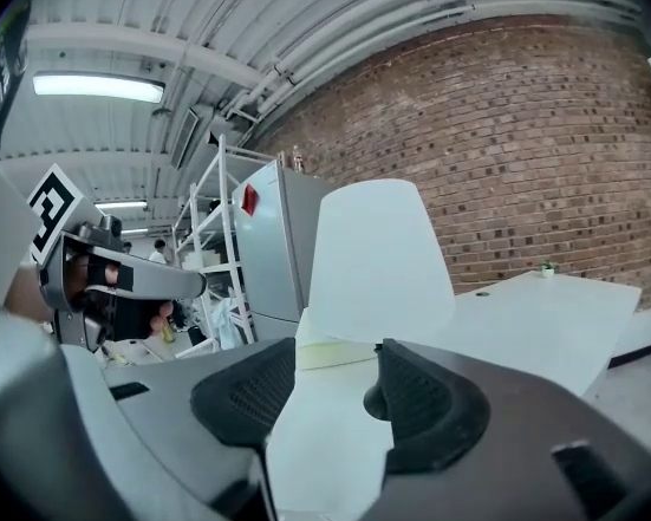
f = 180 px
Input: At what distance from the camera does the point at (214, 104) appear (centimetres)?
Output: 147.6 cm
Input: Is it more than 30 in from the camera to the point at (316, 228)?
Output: Yep
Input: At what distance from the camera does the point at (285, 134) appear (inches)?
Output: 61.7 in
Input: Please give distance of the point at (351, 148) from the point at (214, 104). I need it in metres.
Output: 1.825 m
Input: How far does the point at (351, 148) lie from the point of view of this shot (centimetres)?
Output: 118.1 cm
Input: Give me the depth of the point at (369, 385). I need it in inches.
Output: 12.9 in
